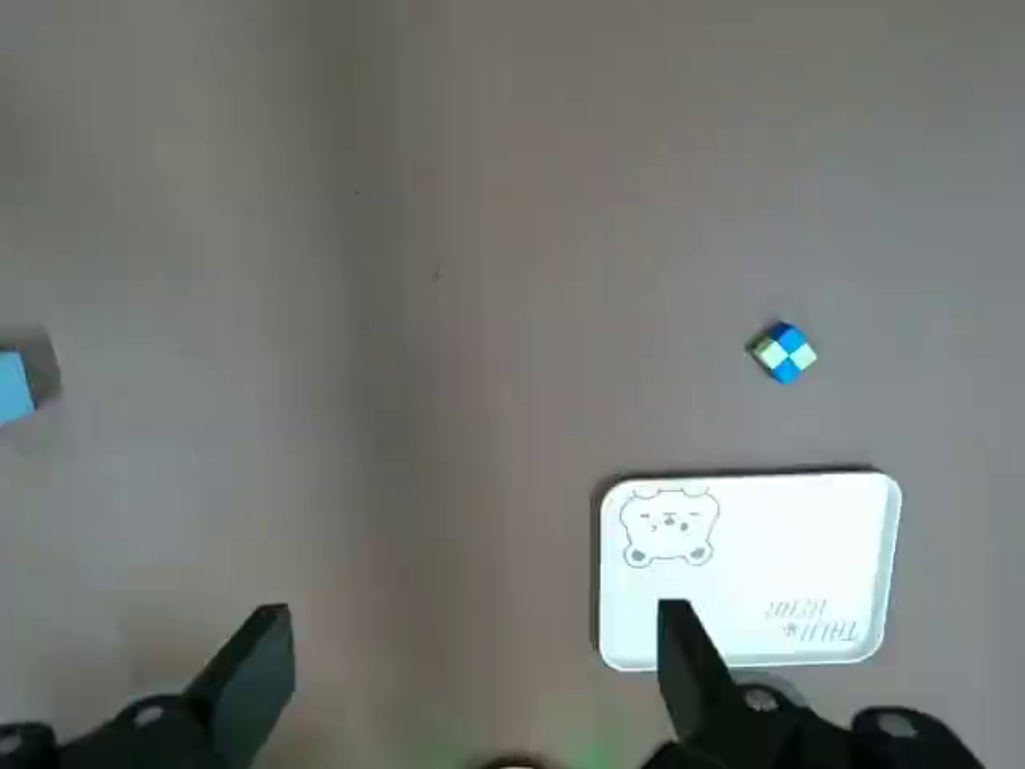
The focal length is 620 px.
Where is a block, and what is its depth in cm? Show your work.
Pixel: (785, 351)
Endpoints: (765, 332), (804, 371)
Size in pixels = sqrt((804 - 765)**2 + (371 - 332)**2) = 55 px
Actual size ~ 5.0 cm
Distance from the camera = focal length * actual size / size in pixels = 620 * 5.0 / 55 = 56.4 cm
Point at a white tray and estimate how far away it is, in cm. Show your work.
Pixel: (780, 559)
Endpoints: (599, 576), (890, 567)
Size in pixels = sqrt((890 - 599)**2 + (576 - 567)**2) = 291 px
Actual size ~ 30.4 cm
Distance from the camera = focal length * actual size / size in pixels = 620 * 30.4 / 291 = 64.8 cm
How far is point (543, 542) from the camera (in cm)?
63.2
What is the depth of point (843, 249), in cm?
56.9
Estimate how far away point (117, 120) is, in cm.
53.3
